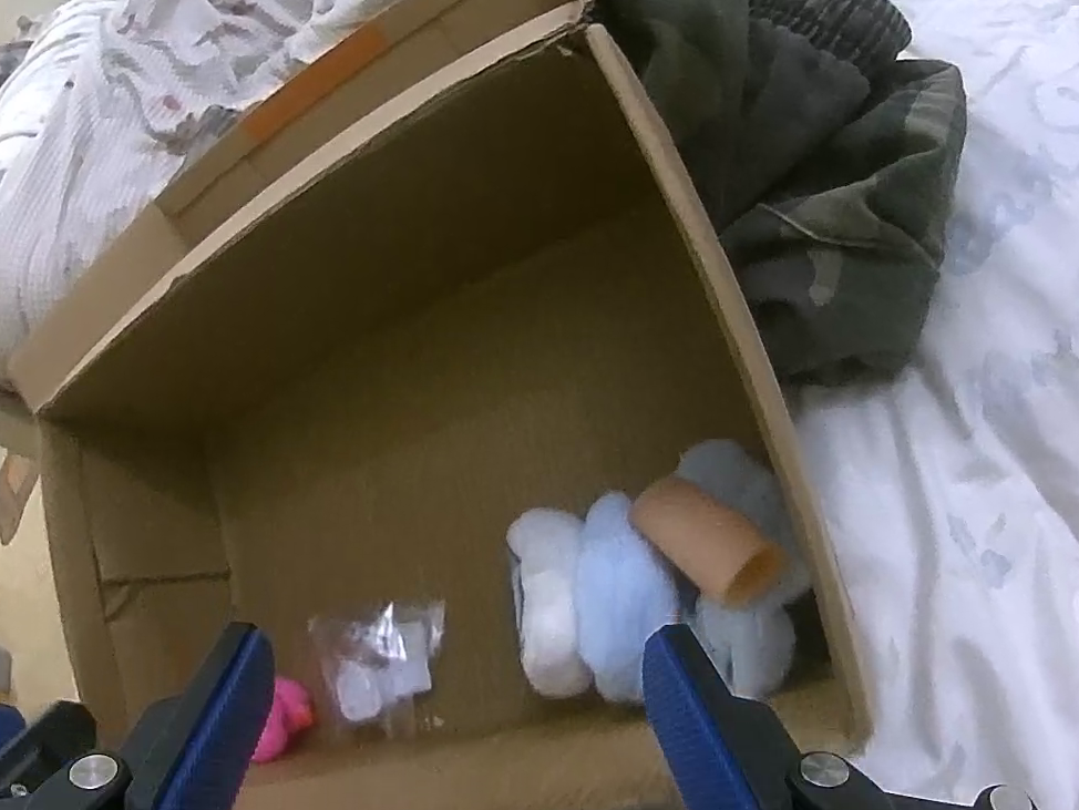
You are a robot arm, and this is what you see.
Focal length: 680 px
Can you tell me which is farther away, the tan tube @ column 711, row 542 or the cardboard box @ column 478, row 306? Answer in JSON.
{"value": "cardboard box"}
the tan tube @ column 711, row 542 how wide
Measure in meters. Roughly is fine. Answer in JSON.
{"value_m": 0.02}
